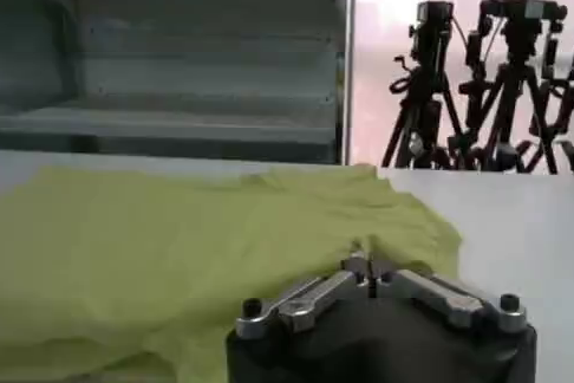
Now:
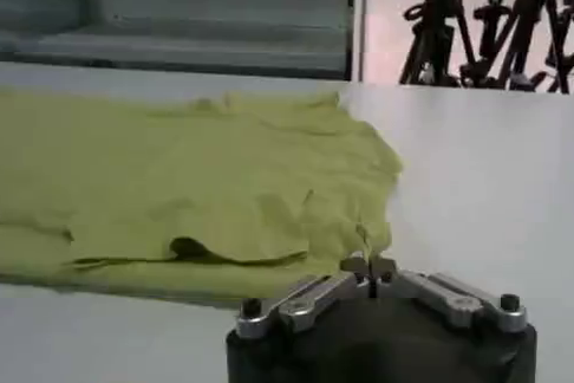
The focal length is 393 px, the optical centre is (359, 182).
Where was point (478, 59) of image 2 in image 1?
[465, 131]
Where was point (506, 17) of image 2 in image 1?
[489, 90]
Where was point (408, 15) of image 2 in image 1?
[393, 88]
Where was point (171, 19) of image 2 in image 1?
[157, 92]
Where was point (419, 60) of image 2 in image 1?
[407, 132]
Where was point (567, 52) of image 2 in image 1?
[549, 122]
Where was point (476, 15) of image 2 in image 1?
[461, 90]
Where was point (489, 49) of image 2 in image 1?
[475, 121]
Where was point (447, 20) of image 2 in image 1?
[434, 96]
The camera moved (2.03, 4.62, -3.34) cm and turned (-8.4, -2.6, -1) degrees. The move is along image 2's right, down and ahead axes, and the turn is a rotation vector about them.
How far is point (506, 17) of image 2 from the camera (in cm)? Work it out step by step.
In image 1: (489, 90)
Lens distortion: small
Corrected for the turn = (489, 90) rotated by (8.4, 2.6, 1) degrees = (518, 27)
Disparity in x = 518 - 506 = 12 px
Pixels from centre = 518 - 359 = 159 px
Depth = (focal length × move right - pixels from centre × move ahead) / disparity = (393 × 2.03 - 159 × (-3.34)) / 12 = (797.79 - (-531.06)) / 12 = 1328.85 / 12 = 110.7 cm
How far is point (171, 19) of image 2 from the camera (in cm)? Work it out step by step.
In image 1: (157, 92)
Lens distortion: small
Corrected for the turn = (157, 92) rotated by (8.4, 2.6, 1) degrees = (173, 28)
Disparity in y = 28 - 19 = 9 px, too small to triangulate
Estimated depth ≈ 135.0 cm
